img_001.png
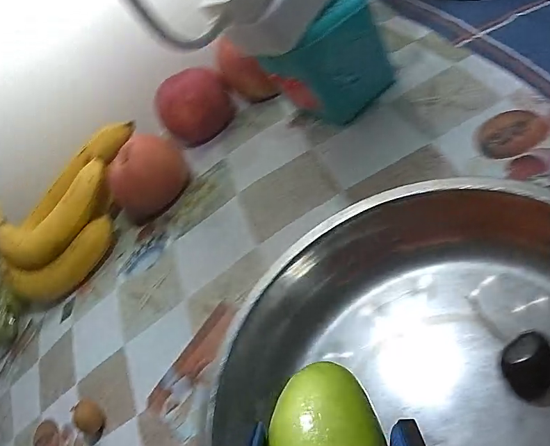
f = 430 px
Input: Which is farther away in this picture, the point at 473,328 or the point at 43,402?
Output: point at 43,402
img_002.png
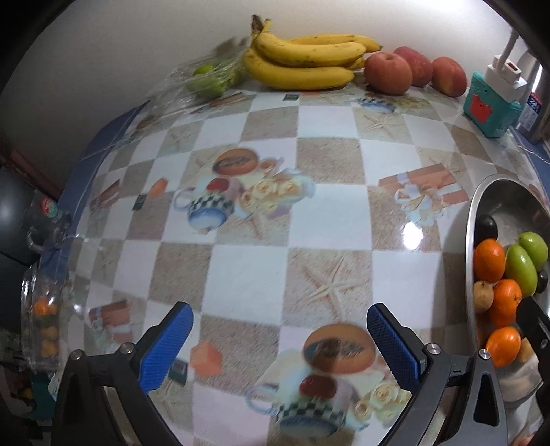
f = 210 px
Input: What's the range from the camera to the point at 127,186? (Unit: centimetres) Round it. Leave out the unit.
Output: 24
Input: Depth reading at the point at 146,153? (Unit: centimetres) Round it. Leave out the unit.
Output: 26
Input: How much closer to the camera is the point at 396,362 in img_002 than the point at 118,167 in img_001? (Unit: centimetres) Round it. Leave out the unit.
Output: 29
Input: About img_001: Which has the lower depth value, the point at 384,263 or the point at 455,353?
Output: point at 455,353
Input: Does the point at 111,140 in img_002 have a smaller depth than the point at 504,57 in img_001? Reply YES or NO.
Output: NO
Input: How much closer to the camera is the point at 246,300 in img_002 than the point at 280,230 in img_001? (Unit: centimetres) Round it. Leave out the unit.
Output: 13
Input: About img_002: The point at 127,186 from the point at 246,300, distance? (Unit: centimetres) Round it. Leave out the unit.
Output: 25
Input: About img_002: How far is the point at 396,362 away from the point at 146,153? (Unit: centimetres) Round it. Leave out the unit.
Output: 37
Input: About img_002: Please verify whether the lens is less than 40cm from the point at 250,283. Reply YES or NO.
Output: YES
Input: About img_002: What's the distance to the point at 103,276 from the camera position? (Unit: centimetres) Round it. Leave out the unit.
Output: 20
